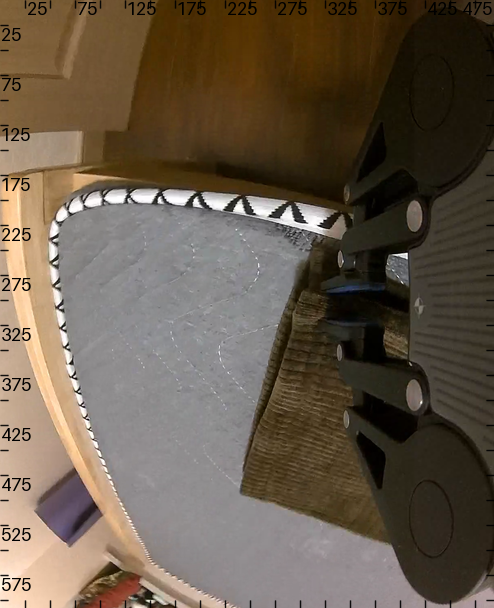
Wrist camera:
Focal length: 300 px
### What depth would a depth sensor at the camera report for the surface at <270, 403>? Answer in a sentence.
The camera is separated from the surface at <270, 403> by 197 millimeters.

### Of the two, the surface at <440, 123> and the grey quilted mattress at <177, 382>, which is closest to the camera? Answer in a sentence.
Checking the surface at <440, 123> against the grey quilted mattress at <177, 382>, the one with less depth is the surface at <440, 123>.

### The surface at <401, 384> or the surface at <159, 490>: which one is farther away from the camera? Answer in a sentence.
Between the surface at <401, 384> and the surface at <159, 490>, the object deeper in the scene is the surface at <159, 490>.

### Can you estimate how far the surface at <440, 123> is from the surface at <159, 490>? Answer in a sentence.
The 3D distance between the surface at <159, 490> and the surface at <440, 123> comes to 565 millimeters.

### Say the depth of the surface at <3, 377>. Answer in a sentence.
The z-distance from the camera to the surface at <3, 377> is 622 millimeters.

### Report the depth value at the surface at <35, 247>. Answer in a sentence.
Seen from the camera, the surface at <35, 247> lies at a depth of 284 millimeters.

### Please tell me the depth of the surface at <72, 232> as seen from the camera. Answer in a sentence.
The distance from the camera to the surface at <72, 232> is 272 millimeters.

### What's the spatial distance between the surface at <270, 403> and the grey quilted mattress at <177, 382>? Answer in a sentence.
Measured in 3D, the distance from the surface at <270, 403> to the grey quilted mattress at <177, 382> is 116 millimeters.

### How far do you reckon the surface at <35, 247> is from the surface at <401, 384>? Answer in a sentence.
The distance separating the surface at <35, 247> and the surface at <401, 384> is roughly 366 millimeters.

